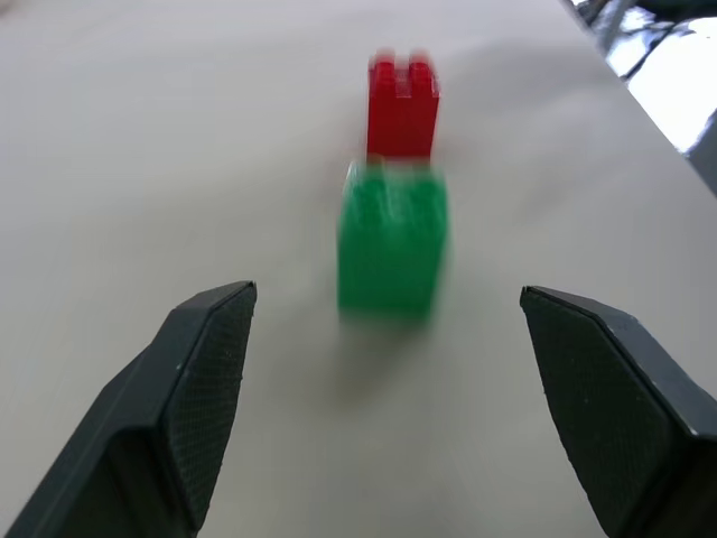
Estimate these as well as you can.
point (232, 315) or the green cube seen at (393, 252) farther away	The green cube seen at (393, 252)
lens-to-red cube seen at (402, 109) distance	21 centimeters
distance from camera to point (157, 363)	6 centimeters
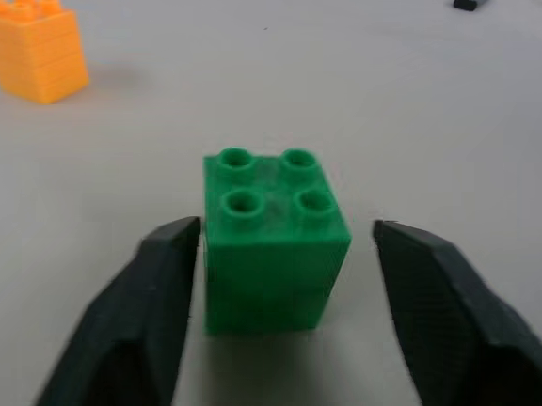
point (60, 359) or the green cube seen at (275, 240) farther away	The green cube seen at (275, 240)
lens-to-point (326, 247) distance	9 centimeters
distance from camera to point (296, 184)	10 centimeters
